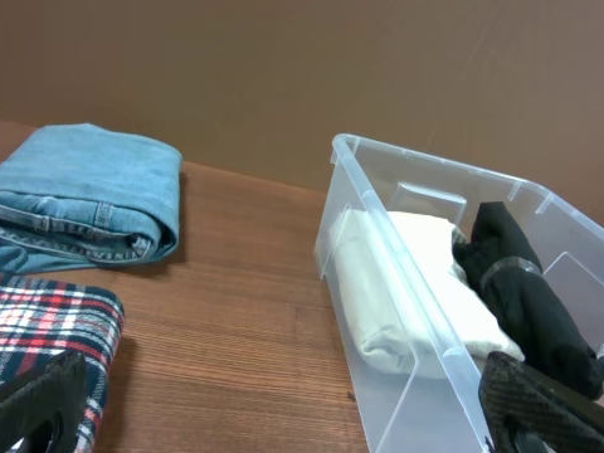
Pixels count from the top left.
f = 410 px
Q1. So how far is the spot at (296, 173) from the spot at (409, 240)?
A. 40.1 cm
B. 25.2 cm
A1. B

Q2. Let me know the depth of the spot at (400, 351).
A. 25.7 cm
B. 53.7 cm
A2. A

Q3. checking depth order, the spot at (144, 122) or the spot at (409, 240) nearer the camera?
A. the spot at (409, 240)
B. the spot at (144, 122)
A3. A

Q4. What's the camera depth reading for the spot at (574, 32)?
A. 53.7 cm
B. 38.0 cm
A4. A

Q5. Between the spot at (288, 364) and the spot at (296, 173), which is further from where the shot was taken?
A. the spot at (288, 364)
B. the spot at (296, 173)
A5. B

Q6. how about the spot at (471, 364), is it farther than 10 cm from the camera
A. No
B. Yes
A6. B

